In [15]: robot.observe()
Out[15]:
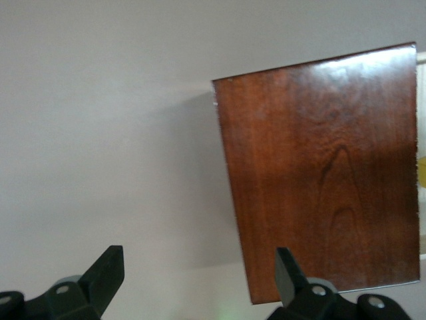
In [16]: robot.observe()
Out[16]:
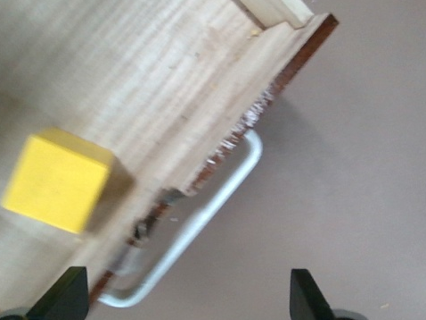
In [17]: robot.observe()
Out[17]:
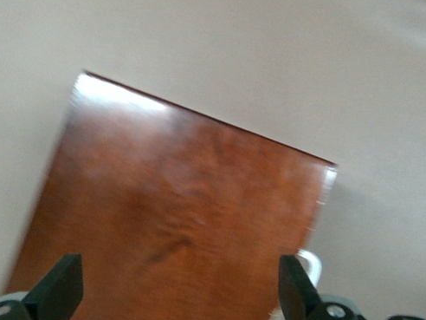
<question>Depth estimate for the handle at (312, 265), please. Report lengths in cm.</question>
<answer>approximately 37.4 cm</answer>
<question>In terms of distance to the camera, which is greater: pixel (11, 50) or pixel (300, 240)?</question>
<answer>pixel (11, 50)</answer>
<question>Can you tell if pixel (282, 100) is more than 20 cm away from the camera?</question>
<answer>yes</answer>
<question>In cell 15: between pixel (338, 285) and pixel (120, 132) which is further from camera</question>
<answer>pixel (120, 132)</answer>
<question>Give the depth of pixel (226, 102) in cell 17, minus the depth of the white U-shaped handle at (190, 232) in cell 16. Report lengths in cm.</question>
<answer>26.4 cm</answer>
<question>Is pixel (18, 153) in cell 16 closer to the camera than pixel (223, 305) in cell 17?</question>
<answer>yes</answer>
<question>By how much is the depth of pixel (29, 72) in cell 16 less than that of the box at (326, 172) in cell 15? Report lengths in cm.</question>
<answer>11.4 cm</answer>
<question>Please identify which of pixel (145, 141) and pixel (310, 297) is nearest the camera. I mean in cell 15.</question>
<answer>pixel (310, 297)</answer>
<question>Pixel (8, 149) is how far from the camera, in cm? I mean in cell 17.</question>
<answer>approximately 55.7 cm</answer>
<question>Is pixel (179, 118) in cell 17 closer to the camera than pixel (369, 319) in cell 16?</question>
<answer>yes</answer>
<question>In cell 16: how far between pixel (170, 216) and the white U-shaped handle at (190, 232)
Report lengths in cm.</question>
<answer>approximately 3.0 cm</answer>
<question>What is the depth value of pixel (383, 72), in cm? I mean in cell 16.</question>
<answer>approximately 40.8 cm</answer>
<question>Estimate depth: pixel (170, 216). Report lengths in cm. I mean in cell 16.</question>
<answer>approximately 27.8 cm</answer>
